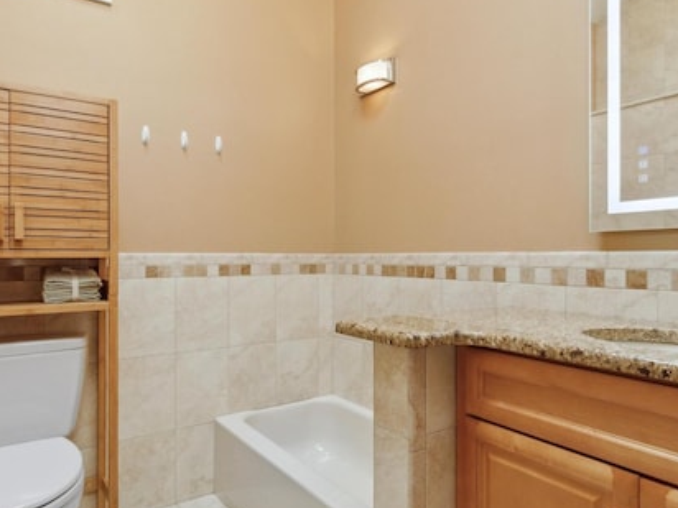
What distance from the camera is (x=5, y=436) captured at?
5.39 feet

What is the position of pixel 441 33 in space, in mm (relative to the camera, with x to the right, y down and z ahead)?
(444, -966, 2079)

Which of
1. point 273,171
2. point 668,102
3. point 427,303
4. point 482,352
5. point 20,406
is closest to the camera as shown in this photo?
point 482,352

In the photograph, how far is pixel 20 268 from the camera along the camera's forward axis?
183cm

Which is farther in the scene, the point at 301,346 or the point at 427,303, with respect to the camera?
the point at 301,346

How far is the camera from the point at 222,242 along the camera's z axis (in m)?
2.34

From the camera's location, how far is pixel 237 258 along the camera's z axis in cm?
238

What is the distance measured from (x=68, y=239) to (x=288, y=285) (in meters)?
1.15

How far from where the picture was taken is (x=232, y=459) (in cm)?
212

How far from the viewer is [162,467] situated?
2146 mm

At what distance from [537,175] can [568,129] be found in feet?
0.59

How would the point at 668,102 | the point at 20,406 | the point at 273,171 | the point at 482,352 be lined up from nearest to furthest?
the point at 482,352 → the point at 668,102 → the point at 20,406 → the point at 273,171

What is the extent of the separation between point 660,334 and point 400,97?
1.50m

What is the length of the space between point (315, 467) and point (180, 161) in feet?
5.41

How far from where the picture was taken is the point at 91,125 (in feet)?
5.64

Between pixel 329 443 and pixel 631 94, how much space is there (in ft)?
6.66

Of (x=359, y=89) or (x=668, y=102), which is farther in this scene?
(x=359, y=89)

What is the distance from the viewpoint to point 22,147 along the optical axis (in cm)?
160

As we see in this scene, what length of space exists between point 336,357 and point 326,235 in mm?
690

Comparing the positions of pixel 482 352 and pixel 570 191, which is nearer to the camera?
pixel 482 352

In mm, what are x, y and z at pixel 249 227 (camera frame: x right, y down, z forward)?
(-475, -139, 2438)

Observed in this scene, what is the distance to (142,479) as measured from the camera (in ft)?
6.88

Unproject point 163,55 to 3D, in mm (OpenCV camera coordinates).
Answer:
(-830, -940, 2165)
